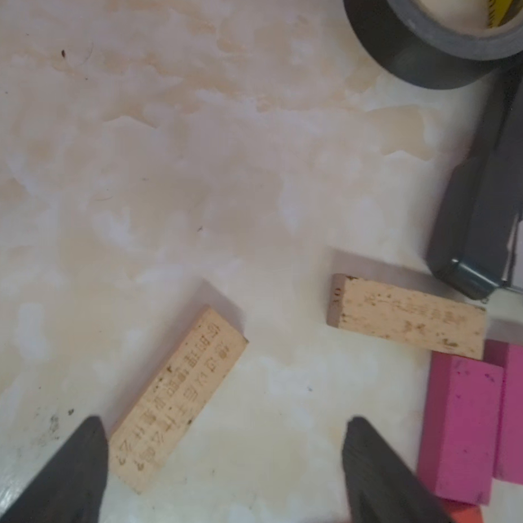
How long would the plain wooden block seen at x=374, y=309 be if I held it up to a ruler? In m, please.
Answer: I'd put the plain wooden block seen at x=374, y=309 at 0.077 m.
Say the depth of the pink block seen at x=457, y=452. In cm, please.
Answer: Looks like 17.7 cm.
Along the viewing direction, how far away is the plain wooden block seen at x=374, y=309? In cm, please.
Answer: Approximately 18.1 cm.
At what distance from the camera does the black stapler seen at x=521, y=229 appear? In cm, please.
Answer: Roughly 18.6 cm from the viewpoint.
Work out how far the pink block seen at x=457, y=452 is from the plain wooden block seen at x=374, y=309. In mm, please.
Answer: approx 72 mm
